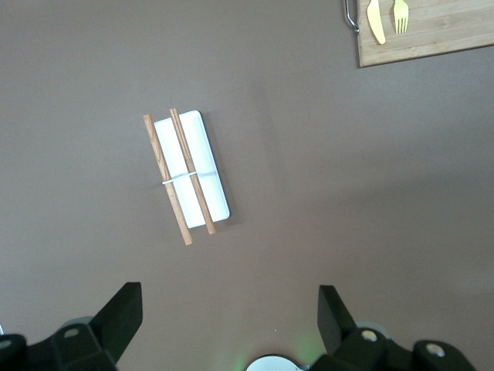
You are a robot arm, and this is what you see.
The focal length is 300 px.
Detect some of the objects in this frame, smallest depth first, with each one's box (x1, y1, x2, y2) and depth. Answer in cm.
wooden stick: [143, 114, 192, 245]; 51.2 cm
wooden stick: [170, 108, 216, 234]; 52.9 cm
wooden tray: [357, 0, 494, 66]; 56.7 cm
gold knife: [367, 0, 386, 45]; 56.9 cm
white rectangular plate: [154, 111, 230, 228]; 63.4 cm

